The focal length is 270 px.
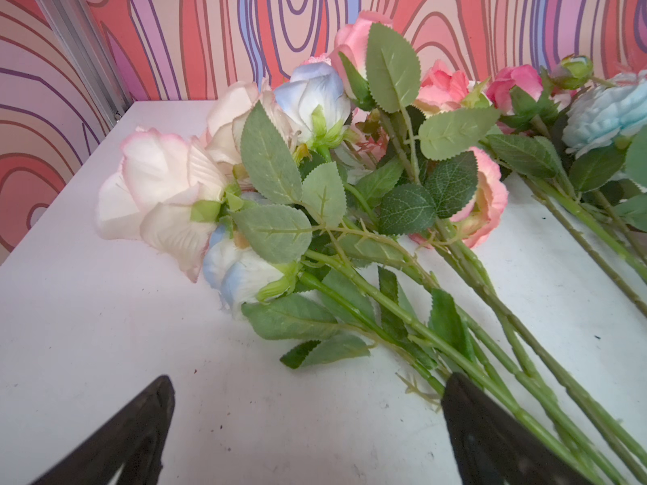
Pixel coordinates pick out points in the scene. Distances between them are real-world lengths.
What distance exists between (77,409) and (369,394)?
0.549ft

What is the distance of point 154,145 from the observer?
133 mm

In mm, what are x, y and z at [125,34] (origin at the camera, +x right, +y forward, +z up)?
(-264, 339, 258)

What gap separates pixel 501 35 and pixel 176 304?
482 millimetres

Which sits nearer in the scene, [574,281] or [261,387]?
[261,387]

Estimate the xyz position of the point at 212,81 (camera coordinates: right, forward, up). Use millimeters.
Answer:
(-163, 384, 222)

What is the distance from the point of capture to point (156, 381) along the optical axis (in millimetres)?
83

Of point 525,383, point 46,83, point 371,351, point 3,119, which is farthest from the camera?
point 46,83

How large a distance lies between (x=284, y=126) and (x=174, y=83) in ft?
0.991

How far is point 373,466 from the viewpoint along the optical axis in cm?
14.0

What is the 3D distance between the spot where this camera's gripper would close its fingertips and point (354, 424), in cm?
7.4

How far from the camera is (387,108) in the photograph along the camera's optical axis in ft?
0.635

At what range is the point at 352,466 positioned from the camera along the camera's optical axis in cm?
13.9

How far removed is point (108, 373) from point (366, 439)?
0.156m

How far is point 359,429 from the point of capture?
0.149m

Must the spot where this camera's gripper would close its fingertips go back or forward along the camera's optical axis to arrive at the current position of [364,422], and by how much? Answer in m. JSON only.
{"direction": "forward", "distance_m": 0.056}

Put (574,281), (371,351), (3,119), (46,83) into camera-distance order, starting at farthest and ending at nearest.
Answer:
(46,83) → (3,119) → (574,281) → (371,351)

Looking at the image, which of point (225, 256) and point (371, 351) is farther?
point (371, 351)

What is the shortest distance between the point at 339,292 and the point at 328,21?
1.102ft

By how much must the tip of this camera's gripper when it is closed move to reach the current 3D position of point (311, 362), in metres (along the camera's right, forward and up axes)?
(0.000, 0.065, -0.016)

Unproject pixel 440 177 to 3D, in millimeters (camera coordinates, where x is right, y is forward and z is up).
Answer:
(77, 184, 41)

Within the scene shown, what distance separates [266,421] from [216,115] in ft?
0.574

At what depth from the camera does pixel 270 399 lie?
0.155 meters

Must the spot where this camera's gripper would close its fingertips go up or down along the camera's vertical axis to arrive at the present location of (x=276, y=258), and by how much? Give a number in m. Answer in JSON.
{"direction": "up", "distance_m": 0.041}

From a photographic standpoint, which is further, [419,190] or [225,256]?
[419,190]

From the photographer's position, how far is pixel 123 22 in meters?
0.330

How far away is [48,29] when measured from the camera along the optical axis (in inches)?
11.62
